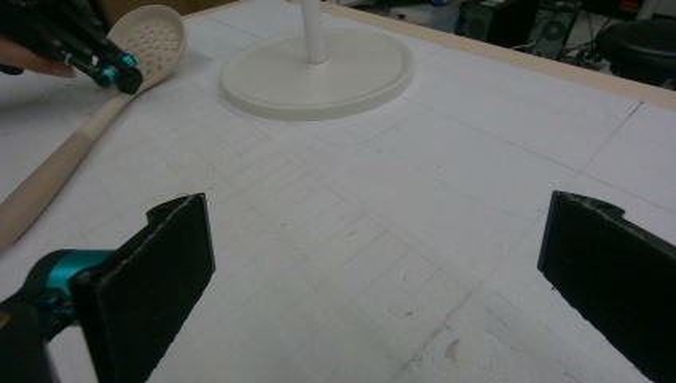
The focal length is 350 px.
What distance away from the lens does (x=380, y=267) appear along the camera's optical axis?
0.620ft

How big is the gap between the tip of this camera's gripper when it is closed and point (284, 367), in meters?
0.088

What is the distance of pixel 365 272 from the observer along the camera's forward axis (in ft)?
0.614

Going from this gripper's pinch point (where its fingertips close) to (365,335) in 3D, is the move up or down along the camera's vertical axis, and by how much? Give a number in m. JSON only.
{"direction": "down", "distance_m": 0.061}

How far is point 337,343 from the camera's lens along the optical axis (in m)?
0.159

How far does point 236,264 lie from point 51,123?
0.282 meters

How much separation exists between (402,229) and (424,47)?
0.296 metres

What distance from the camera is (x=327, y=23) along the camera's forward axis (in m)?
0.511

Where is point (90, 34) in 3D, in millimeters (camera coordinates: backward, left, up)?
(-326, 235, 149)

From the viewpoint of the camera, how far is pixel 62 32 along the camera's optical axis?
0.311 meters

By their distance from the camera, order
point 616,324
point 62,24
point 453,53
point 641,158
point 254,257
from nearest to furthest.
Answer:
point 616,324 < point 254,257 < point 641,158 < point 62,24 < point 453,53

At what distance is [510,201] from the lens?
219 mm

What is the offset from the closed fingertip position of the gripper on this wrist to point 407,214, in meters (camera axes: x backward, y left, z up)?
(-0.104, -0.035, -0.008)

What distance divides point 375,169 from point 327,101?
0.095 m

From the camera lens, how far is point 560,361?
0.481 feet

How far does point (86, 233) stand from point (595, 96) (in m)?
0.417

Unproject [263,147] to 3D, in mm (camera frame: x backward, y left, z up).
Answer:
(-282, 60, 35)

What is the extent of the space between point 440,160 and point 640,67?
907 millimetres

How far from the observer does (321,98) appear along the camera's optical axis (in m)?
0.317

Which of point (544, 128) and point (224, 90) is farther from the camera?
point (224, 90)

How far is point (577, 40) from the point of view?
5.476 feet

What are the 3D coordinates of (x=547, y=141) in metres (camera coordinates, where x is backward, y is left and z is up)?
(-0.263, -0.161, 0.038)

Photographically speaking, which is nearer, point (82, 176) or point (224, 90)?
point (82, 176)

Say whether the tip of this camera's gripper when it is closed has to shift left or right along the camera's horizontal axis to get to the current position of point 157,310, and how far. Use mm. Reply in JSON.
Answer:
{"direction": "left", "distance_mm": 44}

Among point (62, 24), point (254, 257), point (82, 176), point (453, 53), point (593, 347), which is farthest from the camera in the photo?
point (453, 53)

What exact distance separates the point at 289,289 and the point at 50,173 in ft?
0.688

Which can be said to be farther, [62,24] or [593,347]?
[62,24]
